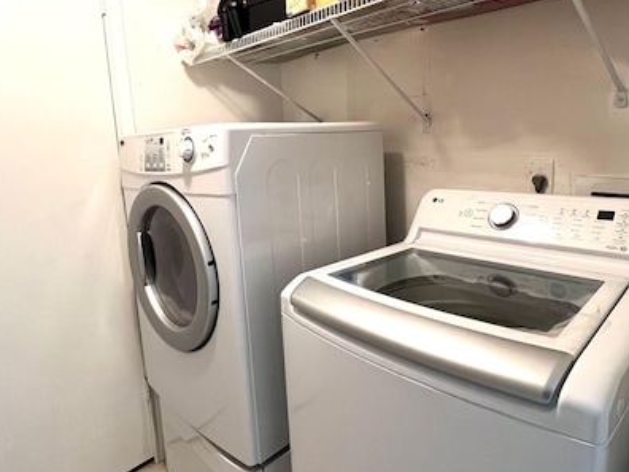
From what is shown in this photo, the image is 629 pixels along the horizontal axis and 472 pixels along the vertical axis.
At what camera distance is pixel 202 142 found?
47.4 inches

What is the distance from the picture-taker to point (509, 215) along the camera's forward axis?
1.15 m

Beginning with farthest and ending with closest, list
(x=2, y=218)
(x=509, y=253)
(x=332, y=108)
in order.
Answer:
(x=332, y=108) > (x=2, y=218) > (x=509, y=253)

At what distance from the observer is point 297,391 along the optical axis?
3.42ft

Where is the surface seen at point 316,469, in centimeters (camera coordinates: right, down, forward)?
(1, 54, 105)

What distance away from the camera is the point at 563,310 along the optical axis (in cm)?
88

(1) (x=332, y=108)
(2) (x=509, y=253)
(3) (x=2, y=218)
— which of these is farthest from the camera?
(1) (x=332, y=108)

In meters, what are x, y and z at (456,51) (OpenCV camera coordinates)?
(0.49, -0.64, 1.45)

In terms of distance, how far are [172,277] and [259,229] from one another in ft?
1.64

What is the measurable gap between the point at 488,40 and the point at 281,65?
108cm

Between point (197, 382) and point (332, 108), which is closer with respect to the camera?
point (197, 382)

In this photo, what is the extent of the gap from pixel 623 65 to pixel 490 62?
377 mm

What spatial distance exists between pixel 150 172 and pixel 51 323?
0.69 m

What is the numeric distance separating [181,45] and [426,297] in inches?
55.6

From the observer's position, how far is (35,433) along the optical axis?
64.0 inches

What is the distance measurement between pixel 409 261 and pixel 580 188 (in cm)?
55

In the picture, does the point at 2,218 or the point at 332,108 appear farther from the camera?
the point at 332,108

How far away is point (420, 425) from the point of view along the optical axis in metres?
0.78

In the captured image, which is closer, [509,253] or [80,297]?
[509,253]

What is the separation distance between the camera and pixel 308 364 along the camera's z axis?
98 cm

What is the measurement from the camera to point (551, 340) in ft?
2.30

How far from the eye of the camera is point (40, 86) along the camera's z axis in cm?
148

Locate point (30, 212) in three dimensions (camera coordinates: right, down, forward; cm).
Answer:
(-98, -9, 152)
